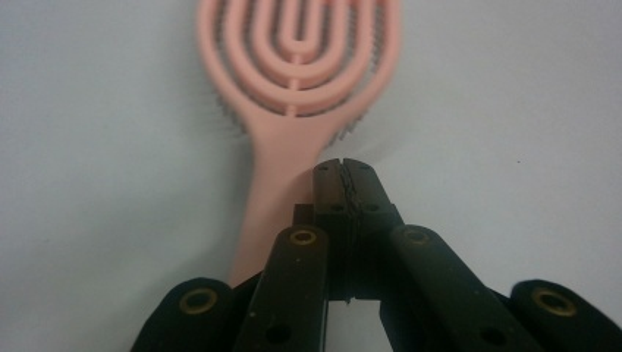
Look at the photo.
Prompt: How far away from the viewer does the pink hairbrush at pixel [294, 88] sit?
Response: About 11.2 centimetres.

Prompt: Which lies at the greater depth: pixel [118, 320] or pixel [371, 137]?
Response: The more distant is pixel [371, 137].

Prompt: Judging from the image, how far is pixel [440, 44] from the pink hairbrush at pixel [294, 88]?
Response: That's roughly 10.4 centimetres.

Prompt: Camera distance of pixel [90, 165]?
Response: I'd say 12.1 centimetres.

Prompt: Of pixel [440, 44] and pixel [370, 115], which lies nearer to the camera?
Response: I'd say pixel [370, 115].

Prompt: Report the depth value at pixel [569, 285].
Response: Somewhere near 12.4 centimetres.

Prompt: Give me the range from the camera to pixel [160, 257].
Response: Around 11.1 centimetres.

